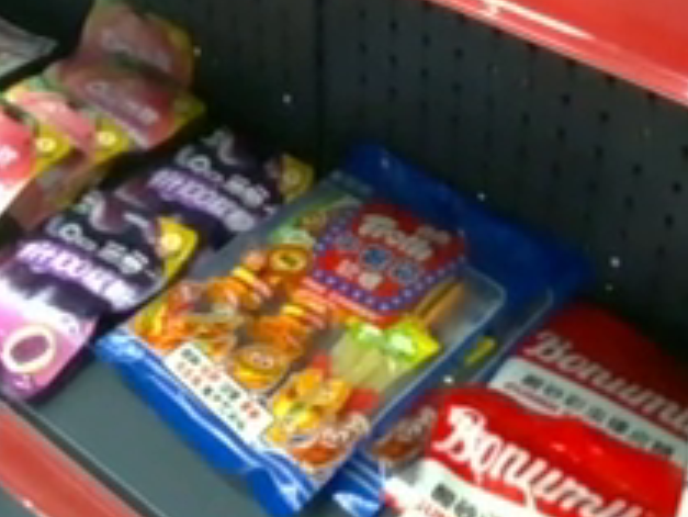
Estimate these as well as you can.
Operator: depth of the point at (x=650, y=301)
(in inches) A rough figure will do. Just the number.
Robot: 26
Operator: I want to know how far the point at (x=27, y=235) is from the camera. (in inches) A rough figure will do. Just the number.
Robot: 28
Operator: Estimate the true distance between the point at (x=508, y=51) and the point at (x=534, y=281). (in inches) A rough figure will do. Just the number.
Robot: 5
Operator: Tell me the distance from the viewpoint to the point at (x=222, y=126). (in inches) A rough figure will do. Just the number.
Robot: 33
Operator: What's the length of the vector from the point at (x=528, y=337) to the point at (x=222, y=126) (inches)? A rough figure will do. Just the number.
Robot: 13
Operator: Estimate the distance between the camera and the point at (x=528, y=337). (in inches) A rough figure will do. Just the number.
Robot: 25
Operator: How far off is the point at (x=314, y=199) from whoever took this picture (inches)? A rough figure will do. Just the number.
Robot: 27
